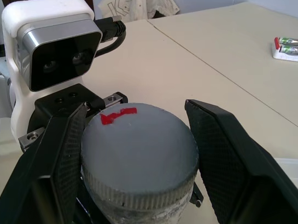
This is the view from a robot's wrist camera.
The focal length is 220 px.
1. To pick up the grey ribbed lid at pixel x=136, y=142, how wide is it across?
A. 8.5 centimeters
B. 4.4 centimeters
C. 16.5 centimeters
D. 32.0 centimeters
B
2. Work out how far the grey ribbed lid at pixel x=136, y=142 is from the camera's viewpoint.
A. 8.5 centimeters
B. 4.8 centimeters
A
